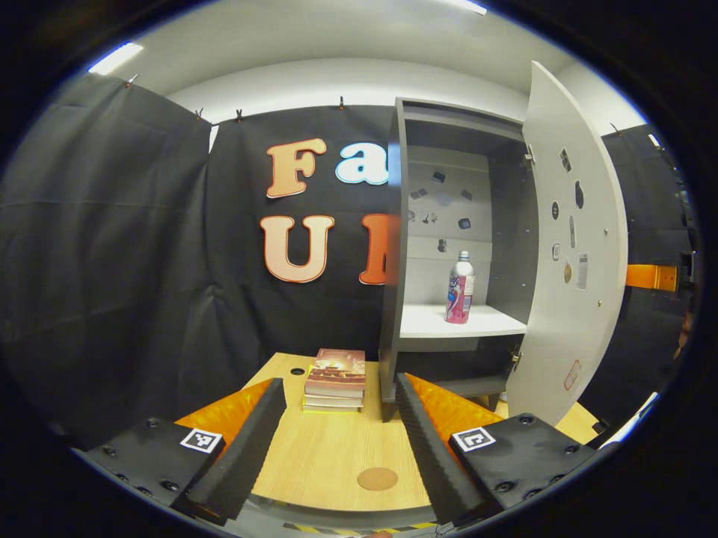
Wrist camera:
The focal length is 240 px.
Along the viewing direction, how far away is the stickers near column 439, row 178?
30.4 in
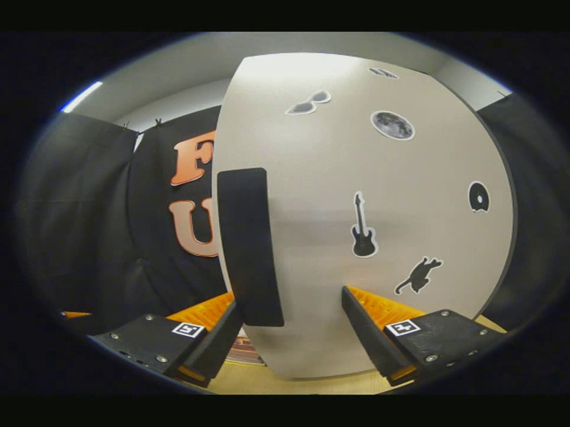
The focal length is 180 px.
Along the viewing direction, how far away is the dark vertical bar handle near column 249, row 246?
4.3 in
